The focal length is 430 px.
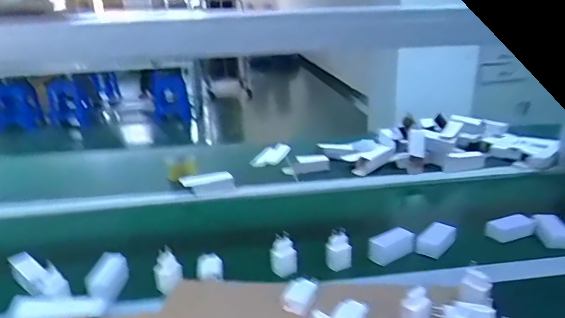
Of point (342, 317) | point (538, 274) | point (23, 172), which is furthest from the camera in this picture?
point (23, 172)

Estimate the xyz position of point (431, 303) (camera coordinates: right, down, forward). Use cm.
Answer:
(22.5, 21.8, 65.1)

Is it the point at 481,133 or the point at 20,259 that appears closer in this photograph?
the point at 20,259

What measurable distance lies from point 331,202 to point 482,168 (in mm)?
459

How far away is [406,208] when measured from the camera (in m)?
1.29

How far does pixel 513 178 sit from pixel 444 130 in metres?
0.23

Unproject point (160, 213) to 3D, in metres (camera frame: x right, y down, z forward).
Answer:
(-0.318, 0.143, 1.125)

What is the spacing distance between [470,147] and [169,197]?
35.57 inches

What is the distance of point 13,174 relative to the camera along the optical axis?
6.859 feet

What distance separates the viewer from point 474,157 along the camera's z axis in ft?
4.25

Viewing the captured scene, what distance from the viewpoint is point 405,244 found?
2.806 feet

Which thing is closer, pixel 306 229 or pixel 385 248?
pixel 385 248

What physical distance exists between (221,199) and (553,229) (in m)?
0.75

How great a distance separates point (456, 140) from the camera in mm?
1279

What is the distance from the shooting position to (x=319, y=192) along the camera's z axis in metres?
1.16

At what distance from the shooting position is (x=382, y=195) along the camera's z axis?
47.76 inches

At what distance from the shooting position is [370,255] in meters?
0.85

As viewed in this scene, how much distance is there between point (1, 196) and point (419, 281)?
2101 mm

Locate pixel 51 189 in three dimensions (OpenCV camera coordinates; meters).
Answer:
(-1.111, 0.146, 2.082)

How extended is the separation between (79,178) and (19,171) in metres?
0.34

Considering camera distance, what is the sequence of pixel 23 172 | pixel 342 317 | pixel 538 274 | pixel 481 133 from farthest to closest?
pixel 23 172 → pixel 481 133 → pixel 538 274 → pixel 342 317

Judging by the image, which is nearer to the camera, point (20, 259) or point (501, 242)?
point (20, 259)

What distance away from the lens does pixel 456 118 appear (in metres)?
1.35
